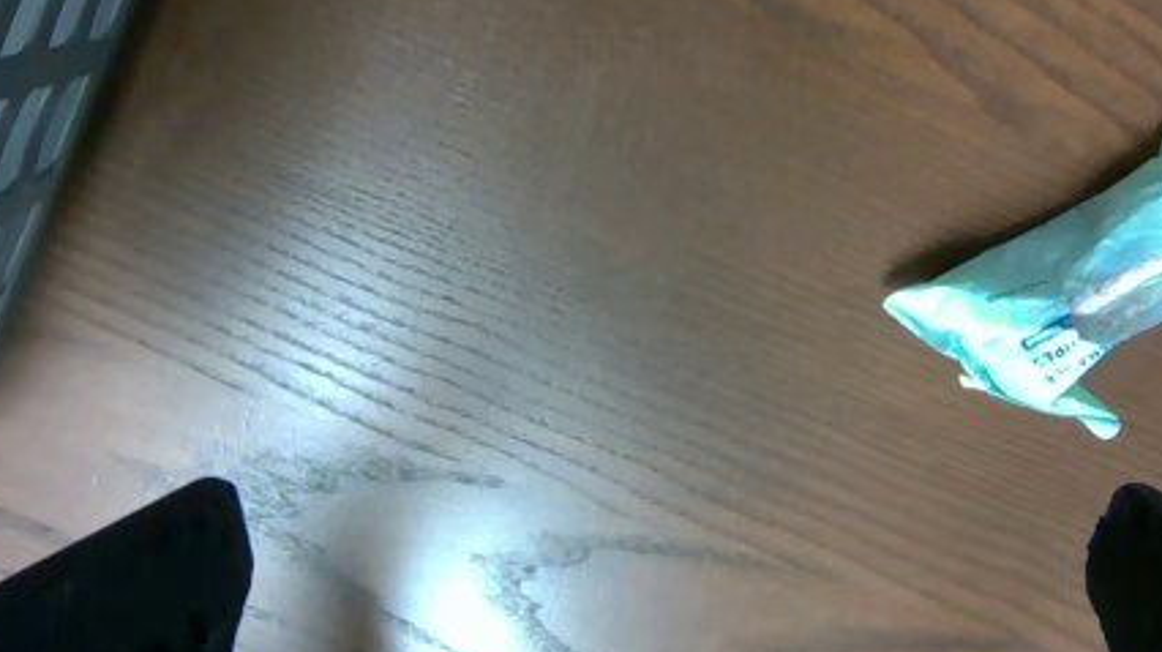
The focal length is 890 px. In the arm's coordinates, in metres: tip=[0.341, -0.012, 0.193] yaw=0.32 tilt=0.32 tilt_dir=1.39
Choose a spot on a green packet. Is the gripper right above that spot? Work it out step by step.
Green packet: at (1157, 249)
Spot straight below the gripper: (563, 213)
Error right in the picture ≈ 0.187 m
Error up in the picture ≈ -0.006 m
Picture right, in the arm's axes = (cos(yaw), sin(yaw)) = (cos(0.32), sin(0.32)) = (0.949, 0.315)
Picture up, in the arm's axes = (-sin(yaw), cos(yaw)) = (-0.315, 0.949)
Move = error right · picture right + error up · picture up = 0.187 · (0.949, 0.315) + (-0.006) · (-0.315, 0.949) = (0.179, 0.053) m
New position = tip + move = (0.341, -0.012) + (0.179, 0.053) = (0.520, 0.041) m
Length of the move = √(0.179² + 0.053²) = 0.187 m
Lined up (within 0.02 m)? 0.187 ≥ 0.02, so no
